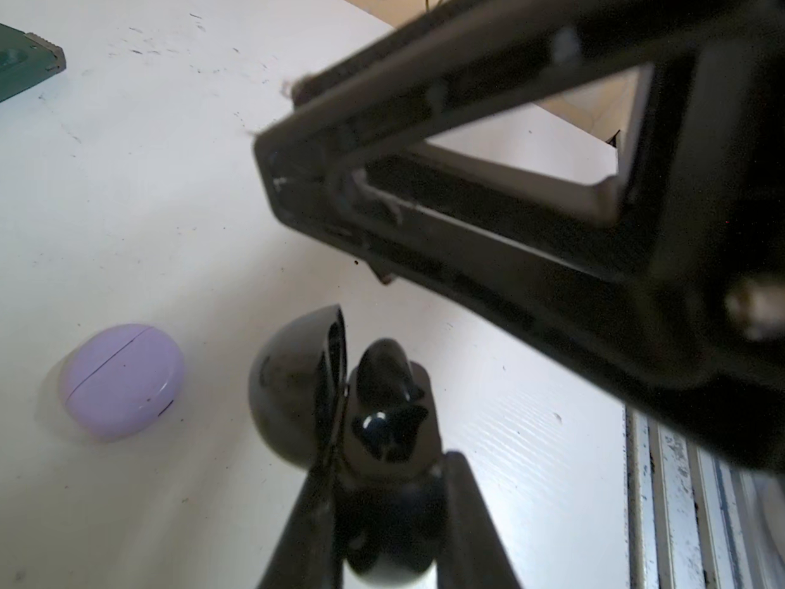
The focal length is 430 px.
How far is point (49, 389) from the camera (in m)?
0.202
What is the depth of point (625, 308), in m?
0.061
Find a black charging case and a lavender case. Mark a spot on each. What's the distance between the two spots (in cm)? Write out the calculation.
Black charging case: pixel (389, 540), depth ≈ 7.2 cm
Lavender case: pixel (123, 382), depth ≈ 19.5 cm
Offset across the image ≈ 12.4 cm
Depth offset = 19.5 − 7.2 = 12.3 cm
Straight-line distance = √(offset across the image² + depth offset²) = √(12.4² + 12.3²) = 17.5 cm
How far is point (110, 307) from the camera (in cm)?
23.5
